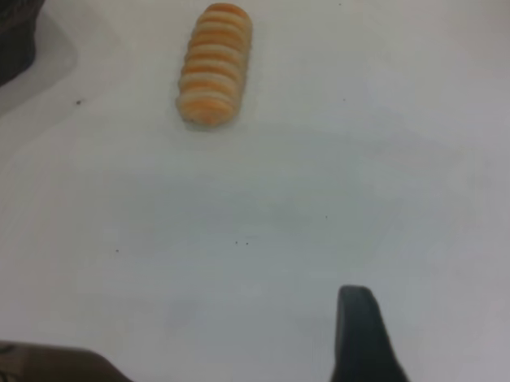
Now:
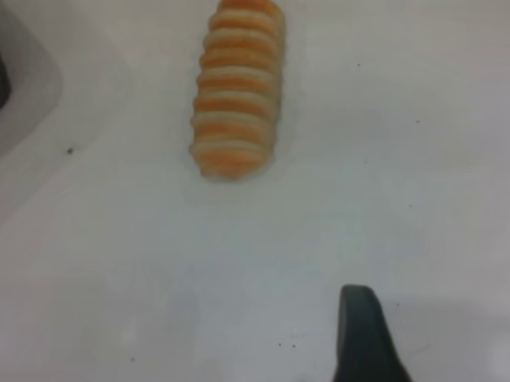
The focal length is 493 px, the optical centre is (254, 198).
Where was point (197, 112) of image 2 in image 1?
[183, 75]
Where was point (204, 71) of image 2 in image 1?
[191, 49]
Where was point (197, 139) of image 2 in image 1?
[182, 92]
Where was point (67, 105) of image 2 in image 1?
[79, 72]
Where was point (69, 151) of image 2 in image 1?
[78, 103]
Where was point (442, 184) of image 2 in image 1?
[361, 140]
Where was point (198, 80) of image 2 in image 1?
[186, 57]
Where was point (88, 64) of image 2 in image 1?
[99, 46]
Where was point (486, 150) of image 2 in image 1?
[392, 121]
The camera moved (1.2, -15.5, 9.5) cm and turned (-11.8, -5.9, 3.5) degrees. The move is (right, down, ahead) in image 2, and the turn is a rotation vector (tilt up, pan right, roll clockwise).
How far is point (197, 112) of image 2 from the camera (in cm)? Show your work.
Same point in image 1: (183, 75)
Lens distortion: small
Without the rotation = (183, 75) rotated by (11.8, 5.9, -3.5) degrees = (220, -35)
Parallax in y = -35 - 112 = -147 px
Pixels from centre = -35 - 198 = -233 px
Depth = (focal length * move down - pixels from centre * move ahead) / parallax = (493 * (-15.5) - (-233) * 9.5) / (-147) = (-7641.5 - (-2213.5)) / (-147) = -5428 / (-147) = 36.9 cm
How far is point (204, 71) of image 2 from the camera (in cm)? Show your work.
Same point in image 1: (191, 49)
Lens distortion: small
Without the rotation = (191, 49) rotated by (11.8, 5.9, -3.5) degrees = (226, -66)
Parallax in y = -66 - 71 = -137 px
Pixels from centre = -66 - 198 = -264 px
Depth = (focal length * move down - pixels from centre * move ahead) / parallax = (493 * (-15.5) - (-264) * 9.5) / (-137) = (-7641.5 - (-2508)) / (-137) = -5133.5 / (-137) = 37.5 cm
